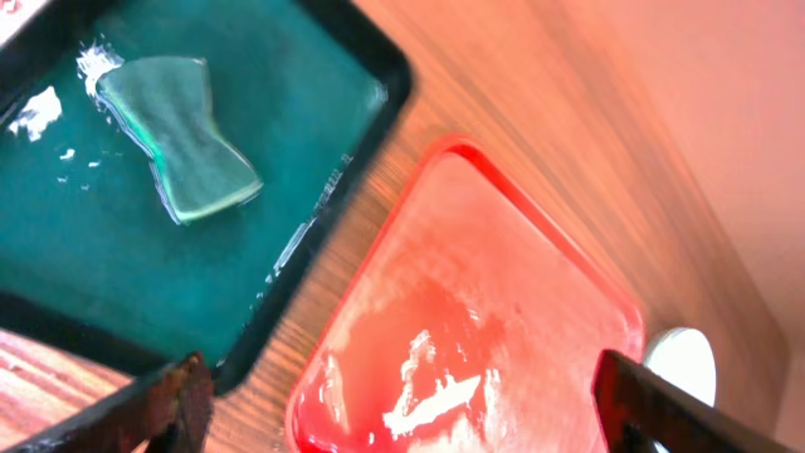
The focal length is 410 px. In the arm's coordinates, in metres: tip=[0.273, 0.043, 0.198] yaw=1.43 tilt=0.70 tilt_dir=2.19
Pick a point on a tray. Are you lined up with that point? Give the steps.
Tray: at (132, 288)
Going straight down, the gripper lands at: (238, 277)
Error right in the image: about -0.061 m
Error up in the image: about -0.004 m
Image right, in the arm's axes = (cos(yaw), sin(yaw)) = (cos(1.43), sin(1.43)) = (0.140, 0.990)
Image up, in the arm's axes = (-sin(yaw), cos(yaw)) = (-0.990, 0.140)
Move = error right * image right + error up * image up = -0.061 * (0.140, 0.990) + (-0.004) * (-0.990, 0.140) = (-0.005, -0.061) m
New position = tip + move = (0.273, 0.043) + (-0.005, -0.061) = (0.268, -0.018) m
Length of the move = sqrt((-0.005)^2 + (-0.061)^2) = 0.061 m
Lined up (within 0.02 m)? 0.061 >= 0.02, so no
